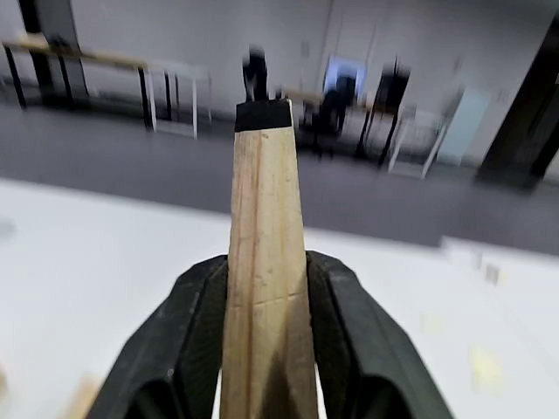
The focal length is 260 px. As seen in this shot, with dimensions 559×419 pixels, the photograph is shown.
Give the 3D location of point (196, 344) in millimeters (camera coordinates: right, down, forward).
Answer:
(-19, 27, 63)

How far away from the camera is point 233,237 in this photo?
9.4 centimetres

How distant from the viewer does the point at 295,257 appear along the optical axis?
3.33 inches

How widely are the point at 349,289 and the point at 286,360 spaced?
0.032 metres

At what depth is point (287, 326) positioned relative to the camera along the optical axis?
79 millimetres

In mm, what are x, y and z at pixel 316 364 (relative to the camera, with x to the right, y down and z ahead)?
(12, 39, 78)

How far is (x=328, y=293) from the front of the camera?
0.068m

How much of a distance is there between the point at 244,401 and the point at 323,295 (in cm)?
4.3

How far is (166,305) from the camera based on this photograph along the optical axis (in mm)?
64

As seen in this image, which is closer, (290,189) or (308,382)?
(308,382)

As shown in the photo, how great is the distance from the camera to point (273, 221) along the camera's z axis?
3.80 inches

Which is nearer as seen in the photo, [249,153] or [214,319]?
[214,319]

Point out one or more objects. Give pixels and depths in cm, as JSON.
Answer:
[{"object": "wooden leg", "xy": [264, 217], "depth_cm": 9.8}]

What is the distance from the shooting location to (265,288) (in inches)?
3.17

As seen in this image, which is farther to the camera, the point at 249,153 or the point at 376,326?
the point at 249,153

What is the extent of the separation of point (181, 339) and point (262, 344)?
0.103 feet

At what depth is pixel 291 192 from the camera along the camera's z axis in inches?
4.03
